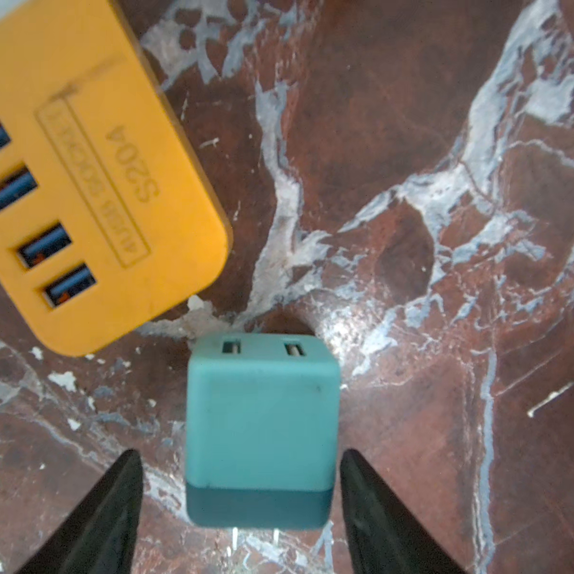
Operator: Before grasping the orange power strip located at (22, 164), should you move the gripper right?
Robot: no
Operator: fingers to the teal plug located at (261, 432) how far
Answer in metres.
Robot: 0.021
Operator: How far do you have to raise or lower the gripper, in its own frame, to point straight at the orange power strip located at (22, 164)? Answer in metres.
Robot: up by 0.079
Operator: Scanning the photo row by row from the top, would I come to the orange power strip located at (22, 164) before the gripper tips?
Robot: yes
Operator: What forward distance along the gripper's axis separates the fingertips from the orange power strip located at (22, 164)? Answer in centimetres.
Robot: 1.0
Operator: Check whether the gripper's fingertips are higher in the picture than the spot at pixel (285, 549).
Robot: yes
